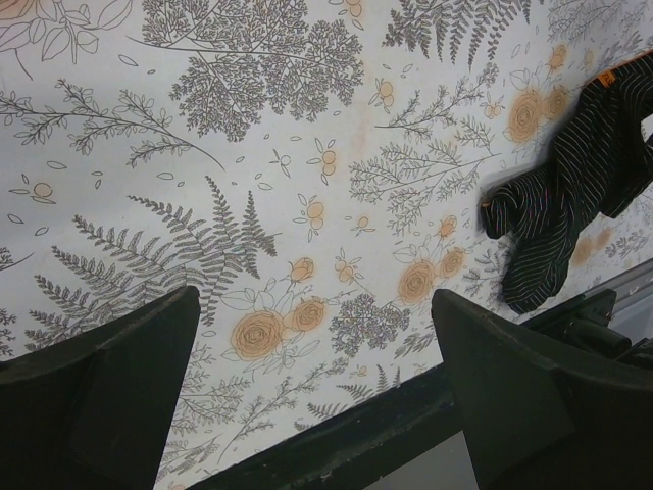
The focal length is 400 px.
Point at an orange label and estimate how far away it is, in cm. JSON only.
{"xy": [606, 79], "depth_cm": 35.1}
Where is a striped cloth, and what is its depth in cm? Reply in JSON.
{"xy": [597, 168], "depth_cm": 35.5}
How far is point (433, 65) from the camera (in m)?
0.28
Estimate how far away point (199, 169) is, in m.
0.23
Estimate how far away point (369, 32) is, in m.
0.25
